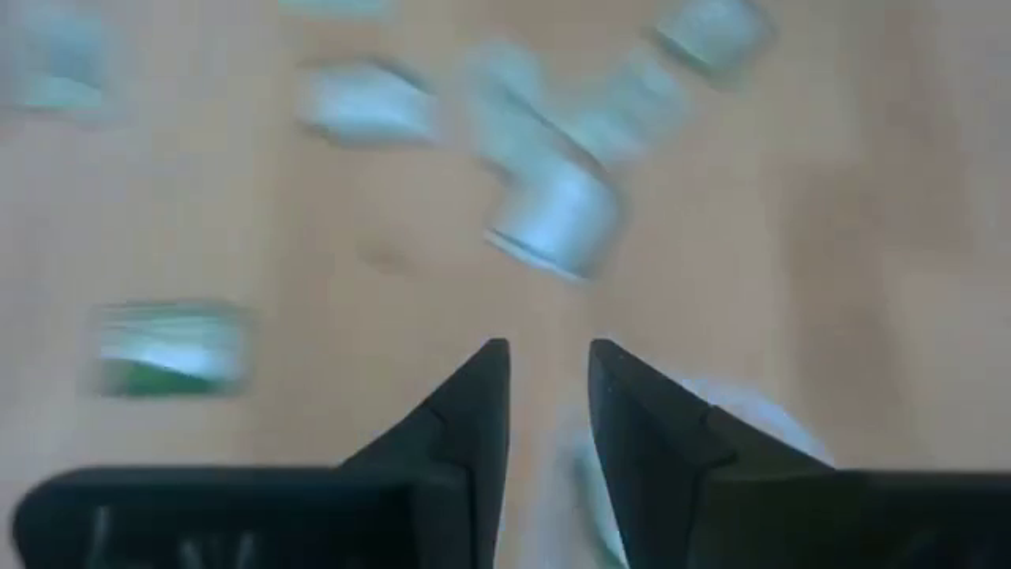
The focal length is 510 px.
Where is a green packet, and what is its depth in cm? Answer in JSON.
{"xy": [174, 345], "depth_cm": 22.6}
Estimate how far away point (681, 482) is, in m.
0.066
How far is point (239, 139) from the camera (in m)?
0.251
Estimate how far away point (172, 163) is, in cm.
24.8
